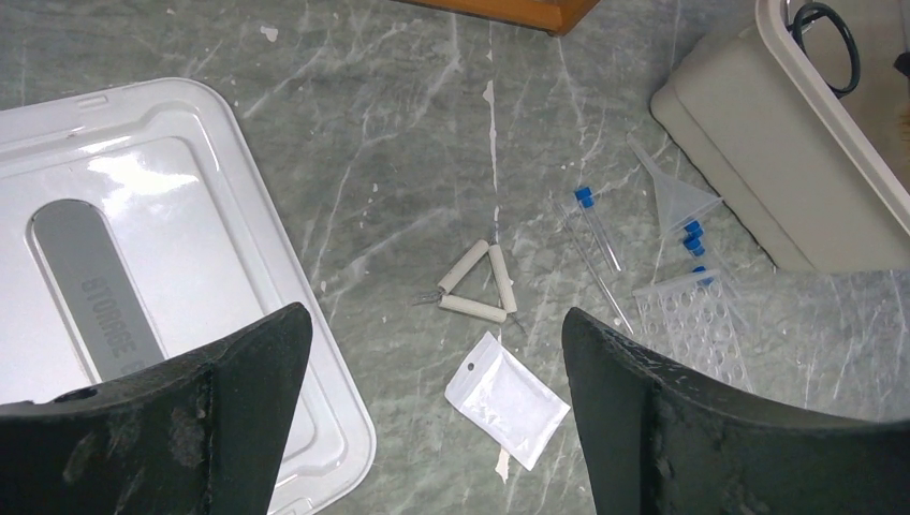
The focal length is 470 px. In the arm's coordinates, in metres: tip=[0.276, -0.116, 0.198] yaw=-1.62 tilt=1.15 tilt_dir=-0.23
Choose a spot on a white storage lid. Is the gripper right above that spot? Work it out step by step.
White storage lid: at (134, 149)
Spot straight below the gripper: (339, 340)
Error right in the image ≈ -0.135 m
Error up in the image ≈ 0.111 m
Image right, in the arm's axes = (cos(yaw), sin(yaw)) = (cos(-1.62), sin(-1.62)) = (-0.049, -0.999)
Image up, in the arm's axes = (-sin(yaw), cos(yaw)) = (0.999, -0.049)
Move = error right · image right + error up · image up = -0.135 · (-0.049, -0.999) + 0.111 · (0.999, -0.049) = (0.118, 0.129) m
Target = tip + move = (0.276, -0.116) + (0.118, 0.129) = (0.394, 0.013) m
Distance to move = √(0.118² + 0.129²) = 0.175 m
Lined up (within 0.02 m)? 0.175 ≥ 0.02, so no
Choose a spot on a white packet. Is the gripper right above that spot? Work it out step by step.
White packet: at (497, 394)
Spot straight below the gripper: (339, 340)
Error right in the image ≈ 0.119 m
Error up in the image ≈ -0.037 m
Image right, in the arm's axes = (cos(yaw), sin(yaw)) = (cos(-1.62), sin(-1.62)) = (-0.049, -0.999)
Image up, in the arm's axes = (-sin(yaw), cos(yaw)) = (0.999, -0.049)
Move = error right · image right + error up · image up = 0.119 · (-0.049, -0.999) + (-0.037) · (0.999, -0.049) = (-0.043, -0.117) m
Target = tip + move = (0.276, -0.116) + (-0.043, -0.117) = (0.233, -0.233) m
Distance to move = √((-0.043)² + (-0.117)²) = 0.125 m
Lined up (within 0.02 m)? 0.125 ≥ 0.02, so no
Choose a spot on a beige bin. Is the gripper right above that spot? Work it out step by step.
Beige bin: at (797, 150)
Spot straight below the gripper: (339, 340)
Error right in the image ≈ 0.344 m
Error up in the image ≈ 0.161 m
Image right, in the arm's axes = (cos(yaw), sin(yaw)) = (cos(-1.62), sin(-1.62)) = (-0.049, -0.999)
Image up, in the arm's axes = (-sin(yaw), cos(yaw)) = (0.999, -0.049)
Move = error right · image right + error up · image up = 0.344 · (-0.049, -0.999) + 0.161 · (0.999, -0.049) = (0.144, -0.352) m
Target = tip + move = (0.276, -0.116) + (0.144, -0.352) = (0.420, -0.468) m
Distance to move = √(0.144² + (-0.352)²) = 0.380 m
Lined up (within 0.02 m)? 0.380 ≥ 0.02, so no
